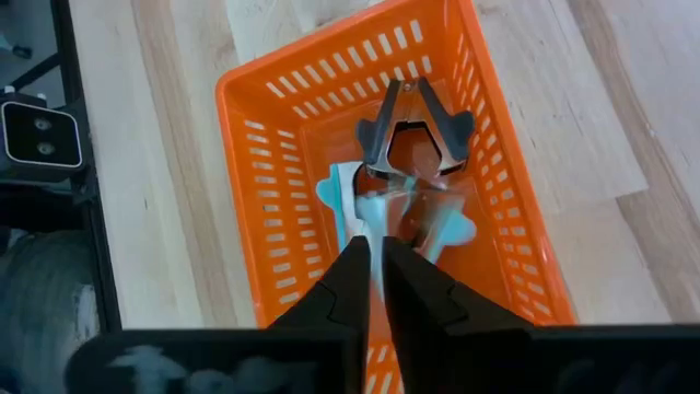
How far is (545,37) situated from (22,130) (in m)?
0.321

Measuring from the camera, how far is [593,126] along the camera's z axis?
0.568 feet

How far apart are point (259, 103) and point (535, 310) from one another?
0.155m

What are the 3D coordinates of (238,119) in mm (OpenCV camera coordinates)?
(-53, -37, 169)

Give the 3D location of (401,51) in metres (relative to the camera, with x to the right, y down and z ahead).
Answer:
(0.024, -0.067, 0.163)

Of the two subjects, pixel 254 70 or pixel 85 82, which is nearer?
pixel 254 70

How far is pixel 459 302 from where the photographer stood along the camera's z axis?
0.221 ft

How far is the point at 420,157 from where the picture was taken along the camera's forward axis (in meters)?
0.171

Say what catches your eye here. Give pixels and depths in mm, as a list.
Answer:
- staple remover (413, 148): 172 mm
- orange basket (257, 219): 161 mm

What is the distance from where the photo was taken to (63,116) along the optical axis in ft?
0.841

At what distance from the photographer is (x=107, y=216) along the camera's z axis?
27.1 centimetres

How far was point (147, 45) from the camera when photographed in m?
0.262

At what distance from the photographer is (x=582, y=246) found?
0.171 metres

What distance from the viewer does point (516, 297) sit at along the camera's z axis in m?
0.162

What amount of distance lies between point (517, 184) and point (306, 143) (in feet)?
0.401

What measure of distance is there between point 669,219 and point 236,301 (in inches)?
9.38

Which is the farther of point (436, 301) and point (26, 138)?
point (26, 138)
